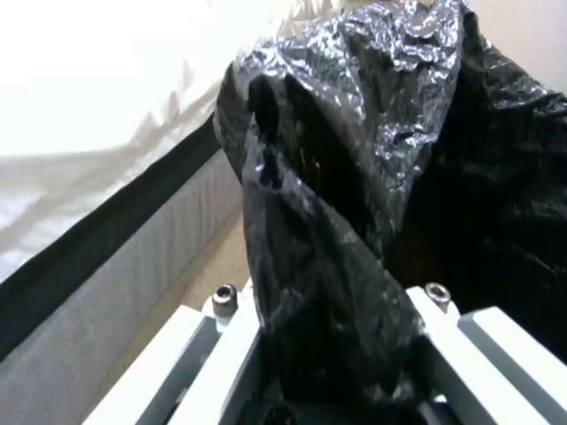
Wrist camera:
I want to know how far the spot at (x=35, y=202) is from the spot at (x=199, y=224). In inches, please. Answer in JSON.
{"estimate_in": 15.3}
I need to know which of the spot at (x=203, y=108) and the spot at (x=35, y=202) is farther from the camera. Answer in JSON.
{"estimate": "spot at (x=203, y=108)"}
the spot at (x=16, y=68) further than 20 inches from cam
Answer in JSON.
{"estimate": false}
